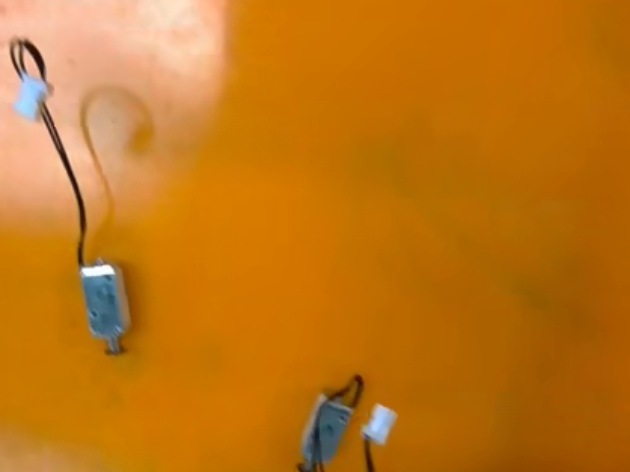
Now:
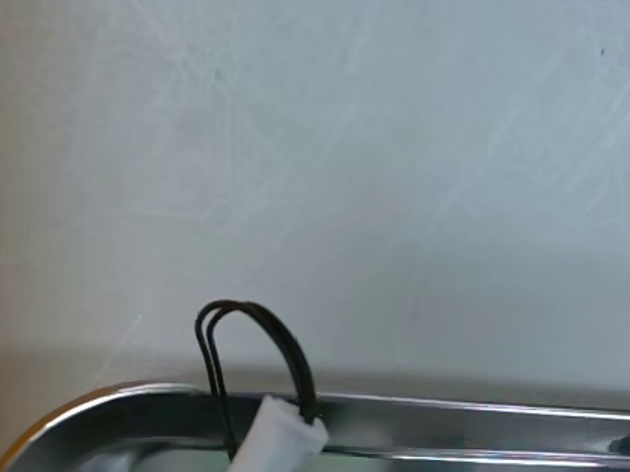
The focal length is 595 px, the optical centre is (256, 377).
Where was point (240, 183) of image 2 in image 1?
out of view
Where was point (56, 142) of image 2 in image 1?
out of view
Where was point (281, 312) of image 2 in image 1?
out of view
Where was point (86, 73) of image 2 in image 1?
out of view
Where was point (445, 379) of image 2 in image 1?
out of view
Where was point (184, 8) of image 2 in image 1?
out of view
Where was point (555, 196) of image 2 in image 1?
out of view
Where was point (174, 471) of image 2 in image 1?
out of view
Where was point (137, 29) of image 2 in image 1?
out of view
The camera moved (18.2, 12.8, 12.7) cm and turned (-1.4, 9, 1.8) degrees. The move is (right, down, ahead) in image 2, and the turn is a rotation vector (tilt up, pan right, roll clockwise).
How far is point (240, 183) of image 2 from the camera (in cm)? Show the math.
Match in image 1: out of view, so can't triangulate
Estimated depth ≈ 13.0 cm
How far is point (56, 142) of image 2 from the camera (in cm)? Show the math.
Match in image 1: out of view, so can't triangulate
Estimated depth ≈ 12.3 cm
